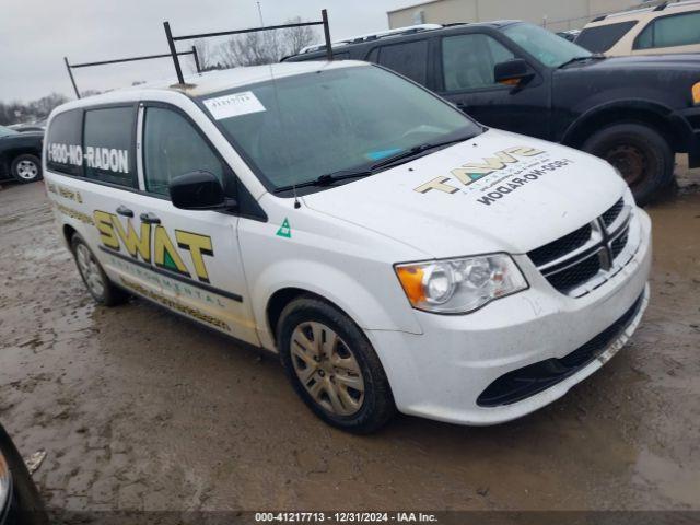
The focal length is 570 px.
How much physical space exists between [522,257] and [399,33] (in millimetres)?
4910

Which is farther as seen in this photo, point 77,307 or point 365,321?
point 77,307

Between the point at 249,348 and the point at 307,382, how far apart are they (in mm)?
543

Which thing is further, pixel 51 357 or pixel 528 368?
pixel 51 357

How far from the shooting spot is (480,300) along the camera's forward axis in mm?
2254

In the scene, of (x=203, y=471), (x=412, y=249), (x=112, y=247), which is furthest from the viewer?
(x=112, y=247)

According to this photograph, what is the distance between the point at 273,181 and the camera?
285 cm

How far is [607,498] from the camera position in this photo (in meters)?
2.25

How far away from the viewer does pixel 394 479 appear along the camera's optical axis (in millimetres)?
2533

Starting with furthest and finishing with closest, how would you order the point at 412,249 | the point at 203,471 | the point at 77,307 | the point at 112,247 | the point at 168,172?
1. the point at 77,307
2. the point at 112,247
3. the point at 168,172
4. the point at 203,471
5. the point at 412,249

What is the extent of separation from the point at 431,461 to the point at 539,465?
47 cm

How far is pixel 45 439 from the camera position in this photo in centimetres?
330

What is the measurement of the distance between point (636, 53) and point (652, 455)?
696cm

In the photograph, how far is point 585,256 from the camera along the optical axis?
247 cm

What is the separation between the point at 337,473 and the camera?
8.62 ft

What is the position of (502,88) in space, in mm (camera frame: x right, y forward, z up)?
(1485, 5504, 1698)

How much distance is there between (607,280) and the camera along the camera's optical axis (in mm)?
2525

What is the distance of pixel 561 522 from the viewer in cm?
218

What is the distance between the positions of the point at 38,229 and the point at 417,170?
807 centimetres

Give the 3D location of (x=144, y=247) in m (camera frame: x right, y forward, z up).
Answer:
(-1.35, 3.72, 0.10)

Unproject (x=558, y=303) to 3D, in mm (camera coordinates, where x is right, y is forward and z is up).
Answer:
(850, 2307, -167)

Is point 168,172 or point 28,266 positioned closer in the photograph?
point 168,172

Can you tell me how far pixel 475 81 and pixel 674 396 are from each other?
3.88 meters
